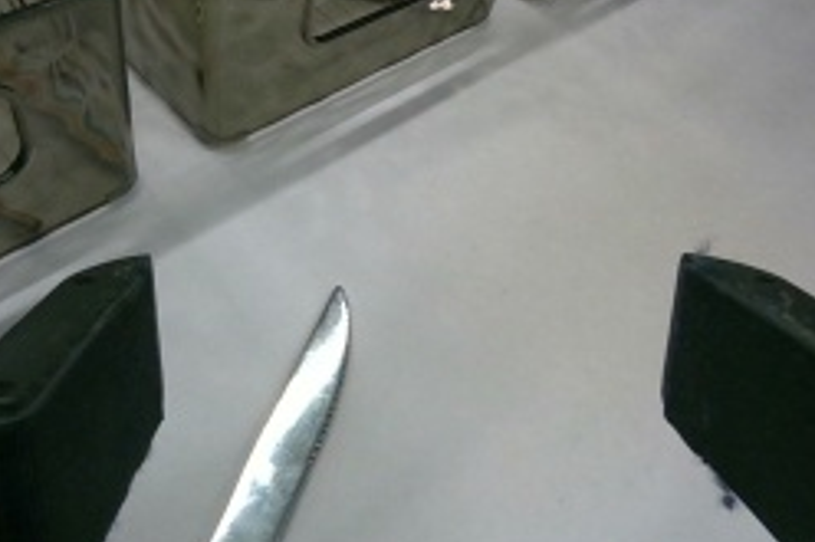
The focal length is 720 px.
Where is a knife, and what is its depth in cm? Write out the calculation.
Position in the image: (274, 464)
Endpoints: (249, 460), (302, 485)
Size in pixels = sqrt((302 - 249)^2 + (485 - 460)^2) = 59 px
Physical size ≈ 1.5 cm
Depth = focal length * physical size / size in pixels = 720 * 1.5 / 59 = 18.3 cm
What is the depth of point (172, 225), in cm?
22.1
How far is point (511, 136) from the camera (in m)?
0.27
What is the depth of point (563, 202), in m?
0.26
